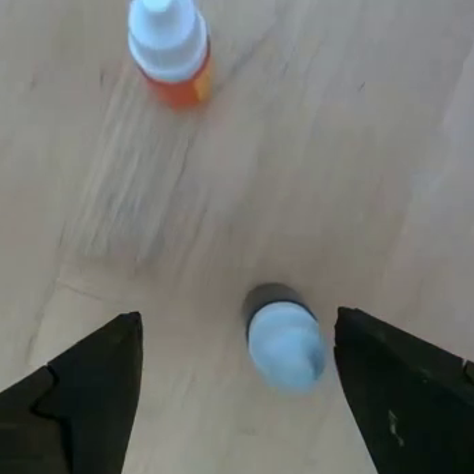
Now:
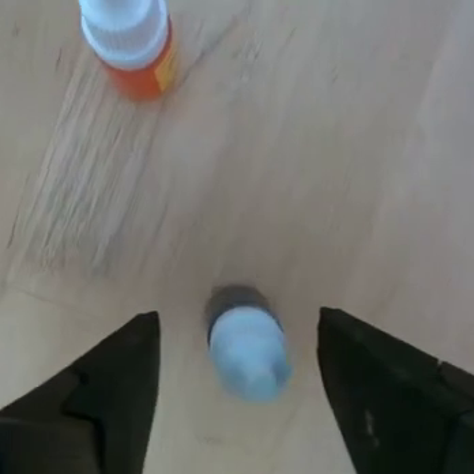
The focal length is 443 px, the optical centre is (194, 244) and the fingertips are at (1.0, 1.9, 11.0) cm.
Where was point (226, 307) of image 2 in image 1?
[264, 303]
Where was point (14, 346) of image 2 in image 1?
[63, 339]
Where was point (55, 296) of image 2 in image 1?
[101, 292]
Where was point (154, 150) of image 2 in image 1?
[193, 155]
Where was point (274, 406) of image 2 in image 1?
[310, 399]
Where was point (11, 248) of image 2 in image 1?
[61, 248]
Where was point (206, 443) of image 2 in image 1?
[243, 435]
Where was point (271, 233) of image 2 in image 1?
[305, 233]
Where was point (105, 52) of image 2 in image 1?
[149, 67]
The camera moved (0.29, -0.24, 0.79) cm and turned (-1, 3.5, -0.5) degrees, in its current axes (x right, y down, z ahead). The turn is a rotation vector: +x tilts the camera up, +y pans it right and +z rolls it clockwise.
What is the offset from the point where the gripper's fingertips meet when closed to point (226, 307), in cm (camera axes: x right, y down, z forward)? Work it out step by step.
Match in image 1: (264, 303)
Lens distortion: small
With the camera's turn undone = (264, 303) rotated by (1, -3.5, 0.5) degrees = (236, 295)
Parallax in y = 295 - 307 = -12 px
Pixels from centre = 295 - 244 = 51 px
Depth = (focal length * move down - pixels from centre * move ahead) / parallax = (443 * (-0.24) - 51 * 0.79) / (-12) = (-106.32 - 40.29) / (-12) = -146.61 / (-12) = 12.2 cm
Right of the camera = (x - centre x) * depth / focal length = (226 - 194) * 12.2 / 443 = 0.9 cm
Down from the camera = (y - centre y) * depth / focal length = (307 - 244) * 12.2 / 443 = 1.7 cm
From the fingertips = (right, down, depth) - fingertips = (0.9, 1.7, 12.2) - (1.0, 1.9, 11.0) = (-0.1, -0.2, 1.2) cm
If I closed now, would that point be between the fingertips? maybe
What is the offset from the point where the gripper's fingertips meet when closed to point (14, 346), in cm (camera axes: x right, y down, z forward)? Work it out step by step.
Match in image 1: (63, 339)
Lens distortion: small
With the camera's turn undone = (63, 339) rotated by (1, -3.5, 0.5) degrees = (33, 332)
Parallax in x = 33 - 14 = 19 px
Pixels from centre = 33 - 194 = -161 px
Depth = (focal length * move right - pixels from centre * move ahead) / parallax = (443 * 0.29 - (-161) * 0.79) / 19 = (128.47 - (-127.19)) / 19 = 255.66 / 19 = 13.5 cm
Right of the camera = (x - centre x) * depth / focal length = (14 - 194) * 13.5 / 443 = -5.5 cm
Down from the camera = (y - centre y) * depth / focal length = (346 - 244) * 13.5 / 443 = 3.1 cm
From the fingertips = (right, down, depth) - fingertips = (-5.5, 3.1, 13.5) - (1.0, 1.9, 11.0) = (-6.5, 1.2, 2.5) cm
If I closed now, would that point be between the fingertips? no
